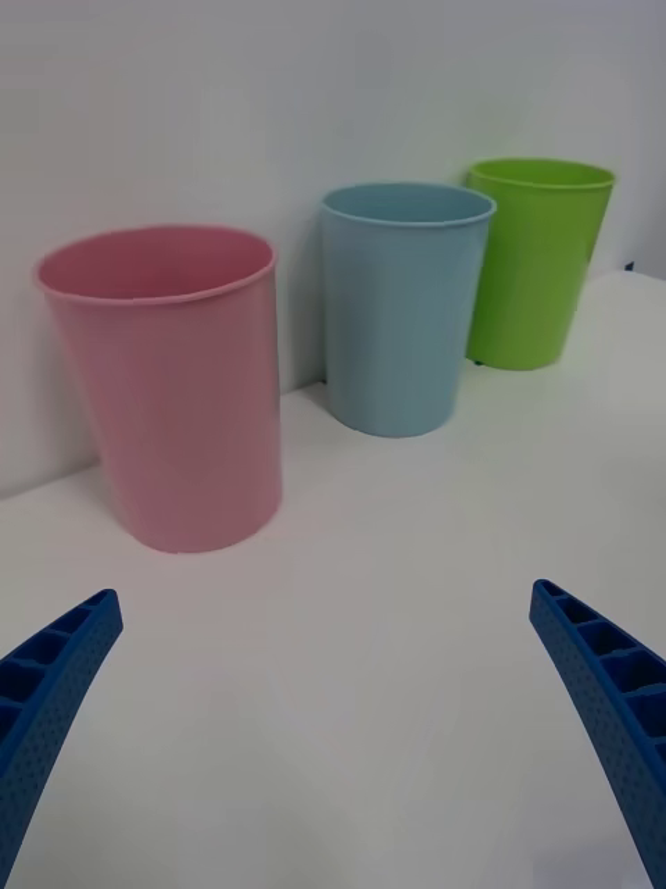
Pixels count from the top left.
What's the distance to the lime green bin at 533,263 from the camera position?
Its depth is about 619 millimetres.
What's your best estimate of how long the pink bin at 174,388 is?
I'd guess 267 millimetres.
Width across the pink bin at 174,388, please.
Around 142 millimetres, I'd say.
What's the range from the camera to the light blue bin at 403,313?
About 498 millimetres.
